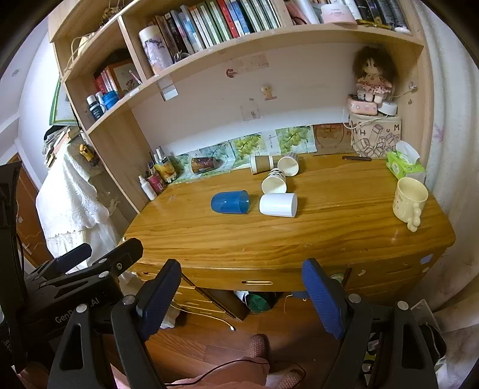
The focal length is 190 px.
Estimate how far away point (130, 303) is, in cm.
6.7
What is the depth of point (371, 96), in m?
0.419
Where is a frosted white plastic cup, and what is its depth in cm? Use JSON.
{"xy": [273, 204], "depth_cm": 45.9}
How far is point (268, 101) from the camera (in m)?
0.617
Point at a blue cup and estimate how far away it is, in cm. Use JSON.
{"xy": [235, 201], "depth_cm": 50.7}
